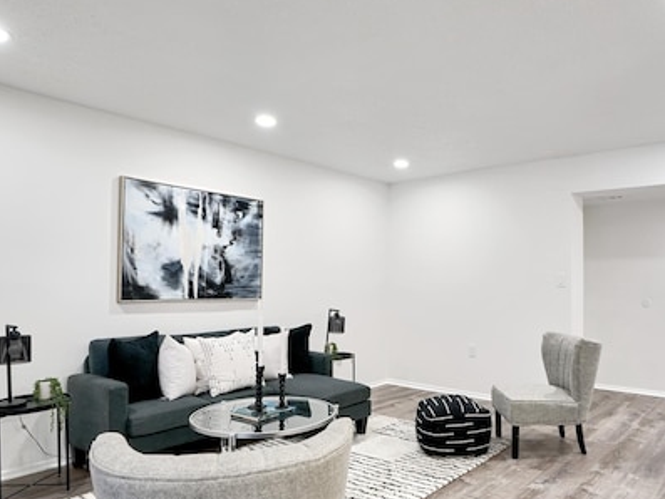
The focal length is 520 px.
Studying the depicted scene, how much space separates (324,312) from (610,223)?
11.4 ft

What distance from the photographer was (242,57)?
301 centimetres

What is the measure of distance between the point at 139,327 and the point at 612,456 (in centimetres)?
361

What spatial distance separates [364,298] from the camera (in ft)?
19.5

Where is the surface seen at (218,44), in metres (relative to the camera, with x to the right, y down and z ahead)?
(-0.56, -1.06, 2.86)

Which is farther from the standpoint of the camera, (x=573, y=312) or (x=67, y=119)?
(x=573, y=312)

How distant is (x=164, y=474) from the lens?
48.0 inches

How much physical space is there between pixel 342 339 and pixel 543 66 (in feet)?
11.9

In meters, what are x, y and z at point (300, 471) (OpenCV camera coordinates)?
(-0.07, 0.52, 1.24)

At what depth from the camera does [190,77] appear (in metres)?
3.35

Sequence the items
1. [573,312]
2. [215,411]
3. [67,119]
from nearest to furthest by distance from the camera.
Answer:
1. [215,411]
2. [67,119]
3. [573,312]

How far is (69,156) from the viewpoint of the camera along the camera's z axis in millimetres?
3926

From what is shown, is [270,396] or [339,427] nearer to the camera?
[339,427]

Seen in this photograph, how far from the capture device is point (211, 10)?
252cm

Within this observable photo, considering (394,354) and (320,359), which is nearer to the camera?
(320,359)

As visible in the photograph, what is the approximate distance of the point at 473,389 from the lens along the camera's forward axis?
5.46 meters

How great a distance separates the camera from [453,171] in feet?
18.5

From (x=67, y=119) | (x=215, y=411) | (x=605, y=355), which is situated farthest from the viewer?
(x=605, y=355)

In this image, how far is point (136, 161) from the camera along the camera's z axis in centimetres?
425

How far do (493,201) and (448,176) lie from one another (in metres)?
0.65

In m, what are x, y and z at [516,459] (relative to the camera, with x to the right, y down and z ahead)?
(1.29, 1.47, 3.47)

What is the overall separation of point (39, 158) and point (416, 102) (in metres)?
2.51

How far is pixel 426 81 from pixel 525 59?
621 mm
